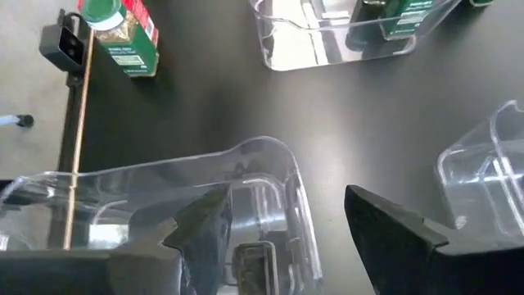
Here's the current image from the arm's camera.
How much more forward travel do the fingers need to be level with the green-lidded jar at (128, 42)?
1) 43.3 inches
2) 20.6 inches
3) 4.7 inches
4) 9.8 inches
4
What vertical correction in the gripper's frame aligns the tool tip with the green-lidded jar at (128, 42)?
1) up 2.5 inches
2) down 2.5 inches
1
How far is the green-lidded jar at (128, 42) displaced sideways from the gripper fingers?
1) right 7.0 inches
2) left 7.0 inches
2
